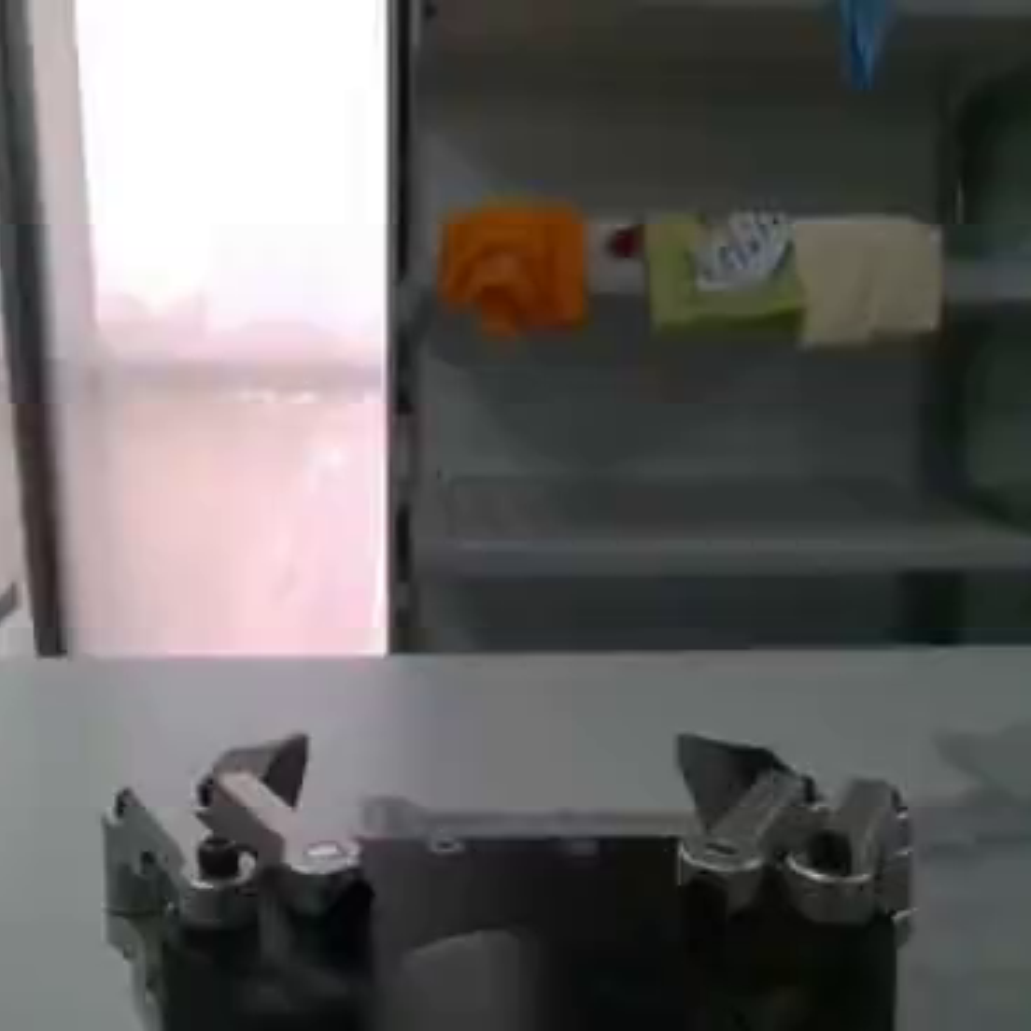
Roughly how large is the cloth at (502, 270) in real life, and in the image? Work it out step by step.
Real size ~ 17.7 cm
Opposite edges: (441, 270), (584, 270)
Size in the image = 584 - 441 = 143 px
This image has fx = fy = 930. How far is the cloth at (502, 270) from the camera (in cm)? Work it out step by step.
Distance from the camera = focal length * real size / size in the image = 930 * 17.7 / 143 = 115.1 cm
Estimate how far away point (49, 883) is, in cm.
41.9
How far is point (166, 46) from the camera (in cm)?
162.8
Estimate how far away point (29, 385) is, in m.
1.75
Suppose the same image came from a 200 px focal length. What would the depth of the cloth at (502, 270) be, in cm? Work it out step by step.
Distance from the camera = focal length * real size / size in the image = 200 * 17.7 / 143 = 24.8 cm
